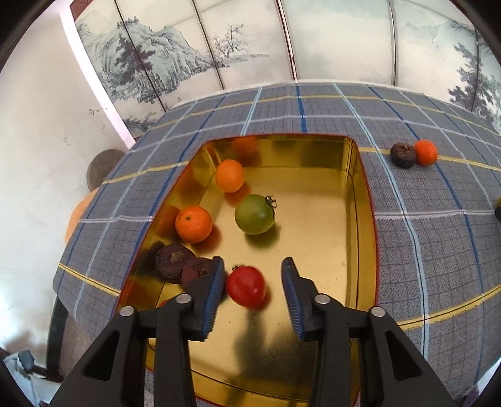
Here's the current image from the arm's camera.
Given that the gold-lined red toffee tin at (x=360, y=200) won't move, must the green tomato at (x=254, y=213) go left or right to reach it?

right

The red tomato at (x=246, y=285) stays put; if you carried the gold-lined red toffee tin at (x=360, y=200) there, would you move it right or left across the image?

left

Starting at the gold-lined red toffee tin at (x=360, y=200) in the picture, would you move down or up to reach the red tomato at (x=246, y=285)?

down

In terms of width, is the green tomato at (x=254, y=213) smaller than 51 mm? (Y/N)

Y

